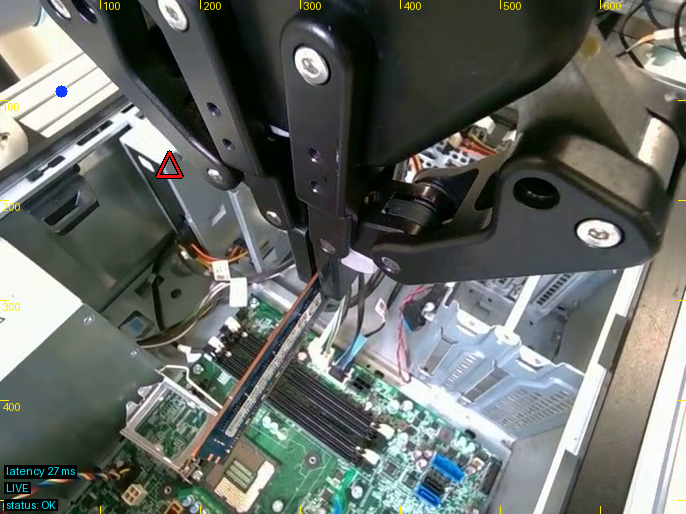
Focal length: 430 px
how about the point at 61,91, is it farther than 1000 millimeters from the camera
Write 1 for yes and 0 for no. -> 0
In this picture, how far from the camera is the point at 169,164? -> approx. 279 millimeters
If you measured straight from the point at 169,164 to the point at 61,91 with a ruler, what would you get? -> approx. 416 millimeters
